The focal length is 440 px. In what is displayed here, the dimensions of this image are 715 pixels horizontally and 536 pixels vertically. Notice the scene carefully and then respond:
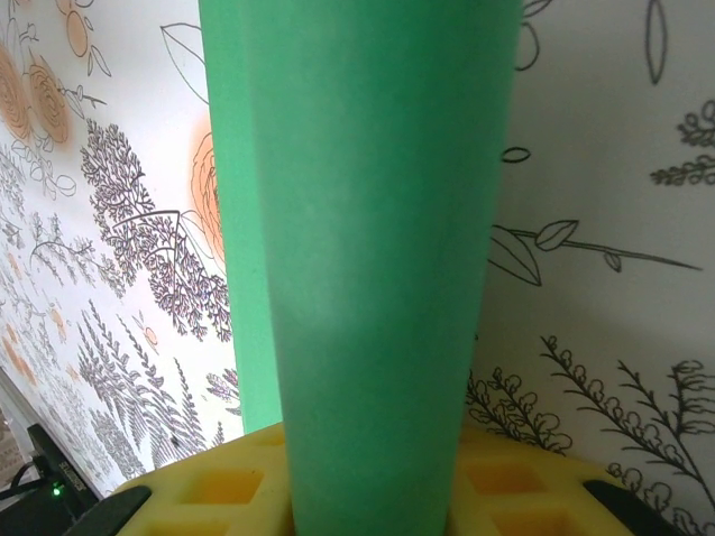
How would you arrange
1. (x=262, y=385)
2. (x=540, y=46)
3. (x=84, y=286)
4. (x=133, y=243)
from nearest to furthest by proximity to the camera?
(x=540, y=46)
(x=262, y=385)
(x=133, y=243)
(x=84, y=286)

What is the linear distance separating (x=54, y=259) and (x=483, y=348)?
8.76 inches

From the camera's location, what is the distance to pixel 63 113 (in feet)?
0.488

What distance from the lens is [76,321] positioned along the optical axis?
227 millimetres

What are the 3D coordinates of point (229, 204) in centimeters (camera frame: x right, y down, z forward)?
(-2.8, -1.4, 9.5)

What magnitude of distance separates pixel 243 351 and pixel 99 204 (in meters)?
0.087

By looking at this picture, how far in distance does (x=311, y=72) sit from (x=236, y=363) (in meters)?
0.103

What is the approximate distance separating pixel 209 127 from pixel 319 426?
0.255 feet

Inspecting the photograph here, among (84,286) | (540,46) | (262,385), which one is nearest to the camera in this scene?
(540,46)

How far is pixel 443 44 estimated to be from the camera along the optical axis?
0.033 m

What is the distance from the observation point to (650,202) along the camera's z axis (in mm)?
52

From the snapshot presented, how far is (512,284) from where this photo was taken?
0.066 meters

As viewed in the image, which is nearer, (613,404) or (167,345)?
(613,404)

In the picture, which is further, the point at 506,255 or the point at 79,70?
the point at 79,70

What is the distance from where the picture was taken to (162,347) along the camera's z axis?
6.50 inches

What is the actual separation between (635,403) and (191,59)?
106 millimetres

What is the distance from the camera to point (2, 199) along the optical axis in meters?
0.237

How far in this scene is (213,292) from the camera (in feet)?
0.410

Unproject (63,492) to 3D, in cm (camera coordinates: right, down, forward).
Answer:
(-27.0, 20.7, 40.0)

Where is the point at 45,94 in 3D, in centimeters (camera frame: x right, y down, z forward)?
(-11.0, -6.1, 15.3)

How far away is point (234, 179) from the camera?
0.091m
